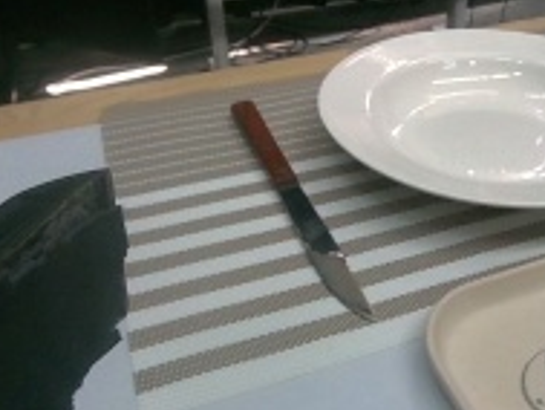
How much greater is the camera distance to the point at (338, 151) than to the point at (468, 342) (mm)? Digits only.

130

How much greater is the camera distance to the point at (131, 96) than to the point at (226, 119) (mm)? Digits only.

81

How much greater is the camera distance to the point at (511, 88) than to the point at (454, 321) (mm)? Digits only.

147

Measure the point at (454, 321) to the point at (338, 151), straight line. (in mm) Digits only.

153

